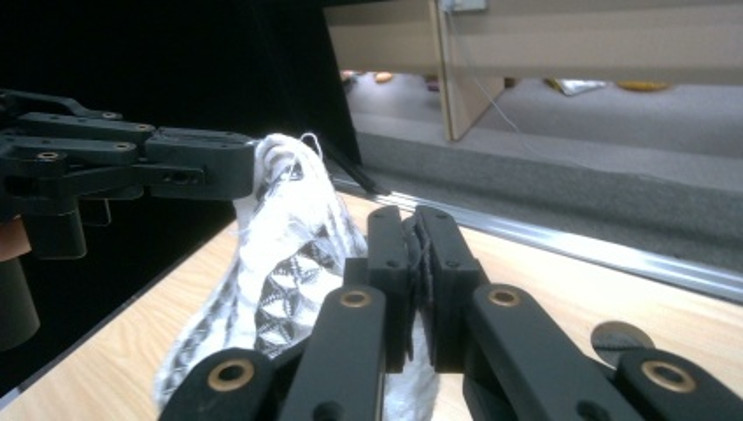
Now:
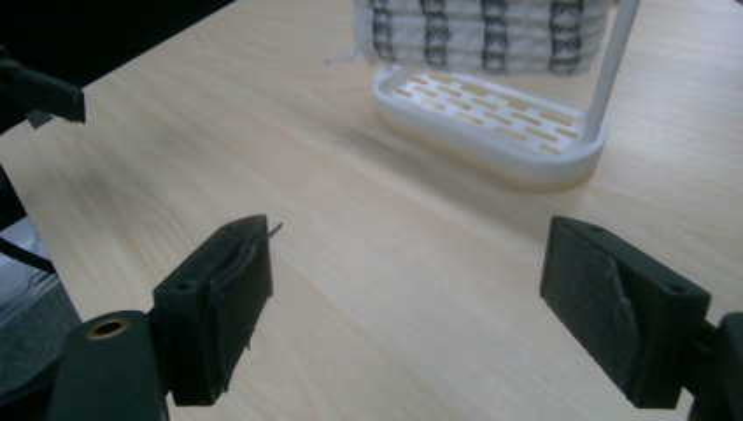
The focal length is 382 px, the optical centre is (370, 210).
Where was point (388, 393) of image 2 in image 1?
out of view
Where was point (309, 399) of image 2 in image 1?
out of view
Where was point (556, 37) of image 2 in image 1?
out of view
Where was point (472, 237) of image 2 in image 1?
out of view
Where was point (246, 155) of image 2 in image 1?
out of view
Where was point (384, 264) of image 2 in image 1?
out of view
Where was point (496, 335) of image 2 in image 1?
out of view
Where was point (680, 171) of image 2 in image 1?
out of view
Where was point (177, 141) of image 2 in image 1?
out of view
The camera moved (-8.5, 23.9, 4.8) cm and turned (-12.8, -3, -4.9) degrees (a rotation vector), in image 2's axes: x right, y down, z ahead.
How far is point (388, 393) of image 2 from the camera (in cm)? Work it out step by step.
Match in image 1: out of view, so can't triangulate
Depth: about 17.6 cm
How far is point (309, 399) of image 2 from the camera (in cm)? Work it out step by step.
Match in image 1: out of view, so can't triangulate
Depth: about 18.2 cm
